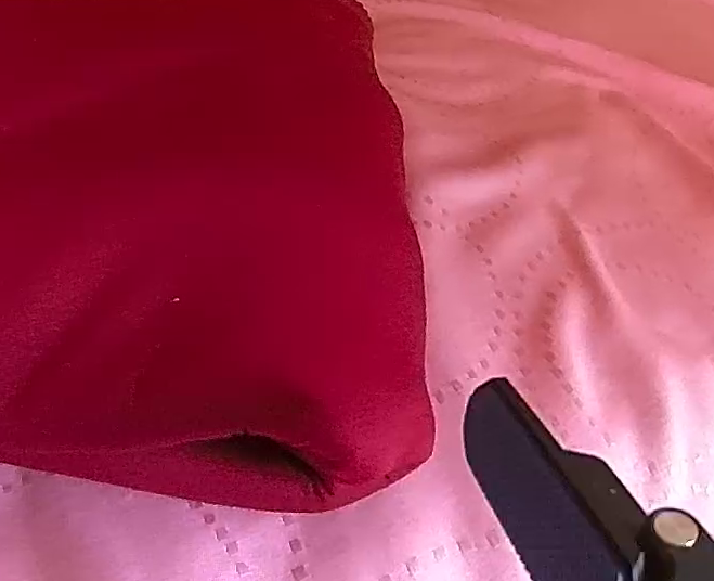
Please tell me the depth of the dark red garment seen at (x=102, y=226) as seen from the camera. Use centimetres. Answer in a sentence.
The depth of the dark red garment seen at (x=102, y=226) is 14.6 centimetres.
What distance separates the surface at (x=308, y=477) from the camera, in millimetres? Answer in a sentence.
Looking through the camera, the surface at (x=308, y=477) is about 141 millimetres away.
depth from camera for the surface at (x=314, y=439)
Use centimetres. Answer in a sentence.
Along the camera's viewing axis, the surface at (x=314, y=439) is 12.7 centimetres out.
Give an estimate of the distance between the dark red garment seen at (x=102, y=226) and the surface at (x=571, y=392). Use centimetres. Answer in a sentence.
The real-world distance between the dark red garment seen at (x=102, y=226) and the surface at (x=571, y=392) is approximately 13.3 centimetres.
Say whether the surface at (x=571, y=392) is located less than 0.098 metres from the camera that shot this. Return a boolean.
False
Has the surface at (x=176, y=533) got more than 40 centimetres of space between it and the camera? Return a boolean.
False
